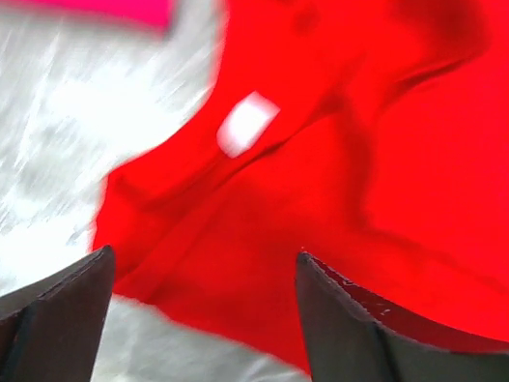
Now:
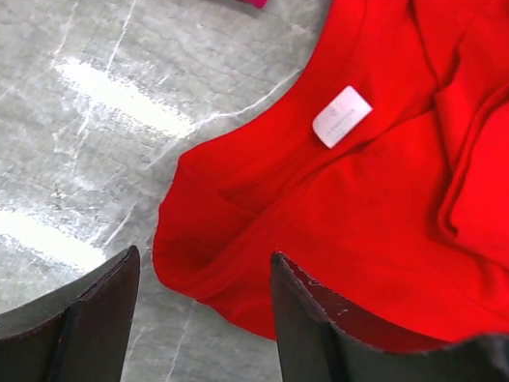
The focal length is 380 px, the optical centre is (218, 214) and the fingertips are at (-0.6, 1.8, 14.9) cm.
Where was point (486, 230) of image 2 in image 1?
[396, 218]
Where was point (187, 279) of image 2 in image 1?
[125, 284]
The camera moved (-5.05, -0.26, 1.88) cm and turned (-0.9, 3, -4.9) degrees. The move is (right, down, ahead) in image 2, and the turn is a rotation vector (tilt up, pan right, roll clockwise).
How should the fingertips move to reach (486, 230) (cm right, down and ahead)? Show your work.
Match in image 1: (396, 218)
Lens distortion: small
With the camera's turn undone = (396, 218) rotated by (0.9, -3, 4.9) degrees = (372, 226)
Shift in x = 372 − 486 = -114 px
Pixels from centre = 372 − 218 = 154 px
Depth = (focal length × move right − pixels from centre × move ahead) / shift = (380 × (-5.05) − 154 × 1.88) / (-114) = (-1919 − 289.52) / (-114) = -2208.52 / (-114) = 19.4 cm
Right of the camera ≈ 13.9 cm
Down from the camera ≈ 0.8 cm
From the fingertips = (right, down, depth) − fingertips = (13.9, 0.8, 19.4) − (-0.6, 1.8, 14.9) = (14.5, -1.0, 4.5) cm
Between the fingers? no
